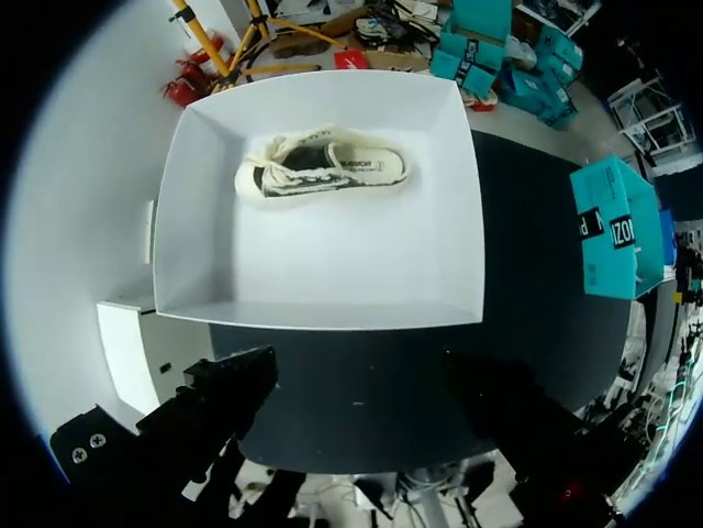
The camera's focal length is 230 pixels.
Between point (x=186, y=257) and point (x=169, y=299), the greater distance from the camera belongs to point (x=186, y=257).
For point (x=399, y=374) versus point (x=446, y=306), the deeper object is point (x=399, y=374).
The distance between the camera and point (x=387, y=249) comes out to 34cm.
Point (x=205, y=256) is at a depth of 31cm.
From where the picture was taken, point (x=348, y=222) is about 34cm away.
